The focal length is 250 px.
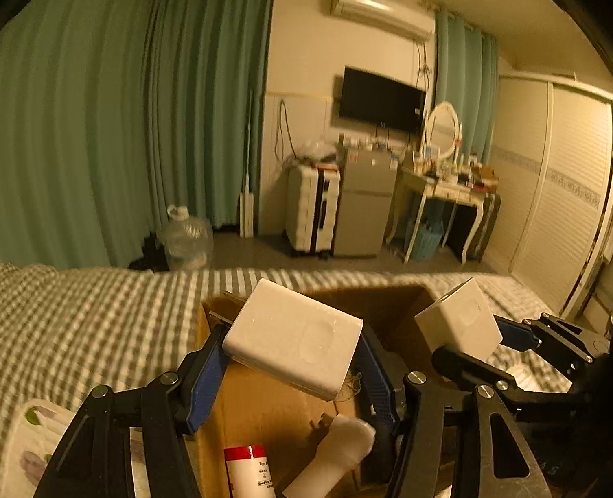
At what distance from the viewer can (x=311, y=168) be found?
152.8 centimetres

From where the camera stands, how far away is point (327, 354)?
0.315 ft

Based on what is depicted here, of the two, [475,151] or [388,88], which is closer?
[388,88]

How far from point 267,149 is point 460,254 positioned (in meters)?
1.954

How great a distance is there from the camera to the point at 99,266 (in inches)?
39.59

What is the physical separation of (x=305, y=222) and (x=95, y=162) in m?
1.351

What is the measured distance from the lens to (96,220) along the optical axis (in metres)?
0.985

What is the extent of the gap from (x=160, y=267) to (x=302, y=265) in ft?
3.180

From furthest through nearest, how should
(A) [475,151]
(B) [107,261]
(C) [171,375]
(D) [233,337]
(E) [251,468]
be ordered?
(A) [475,151]
(B) [107,261]
(E) [251,468]
(D) [233,337]
(C) [171,375]

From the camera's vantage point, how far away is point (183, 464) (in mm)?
39

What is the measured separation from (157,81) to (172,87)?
0.144 metres

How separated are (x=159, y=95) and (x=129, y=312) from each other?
1907 millimetres

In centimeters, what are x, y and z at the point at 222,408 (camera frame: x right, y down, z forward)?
(-8.0, 15.3, 19.6)

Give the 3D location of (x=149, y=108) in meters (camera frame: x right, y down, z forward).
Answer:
(-1.147, -1.084, 1.394)

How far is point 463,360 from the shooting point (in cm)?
10.5

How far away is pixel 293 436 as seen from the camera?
18.9cm

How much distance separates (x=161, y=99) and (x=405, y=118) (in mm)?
1915

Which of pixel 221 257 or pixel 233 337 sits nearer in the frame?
pixel 233 337

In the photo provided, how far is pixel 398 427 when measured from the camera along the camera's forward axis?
0.061 meters

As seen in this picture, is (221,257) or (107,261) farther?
(221,257)

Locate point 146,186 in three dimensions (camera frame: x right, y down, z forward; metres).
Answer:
(-1.246, -0.520, 1.647)

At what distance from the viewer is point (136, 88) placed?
1.201 metres

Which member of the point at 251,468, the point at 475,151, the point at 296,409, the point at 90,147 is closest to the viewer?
the point at 251,468
